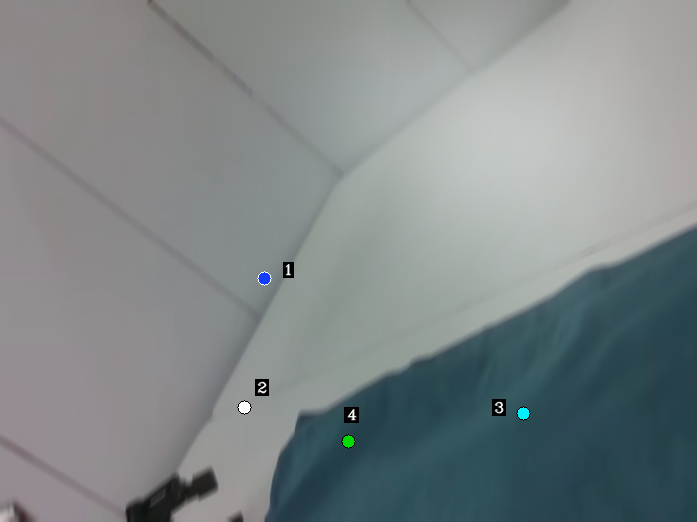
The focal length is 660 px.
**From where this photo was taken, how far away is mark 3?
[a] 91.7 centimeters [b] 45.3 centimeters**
b

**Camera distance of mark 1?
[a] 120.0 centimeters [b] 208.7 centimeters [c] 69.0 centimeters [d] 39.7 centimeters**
a

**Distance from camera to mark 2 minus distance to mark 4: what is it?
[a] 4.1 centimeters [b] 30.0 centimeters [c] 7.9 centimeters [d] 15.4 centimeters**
b

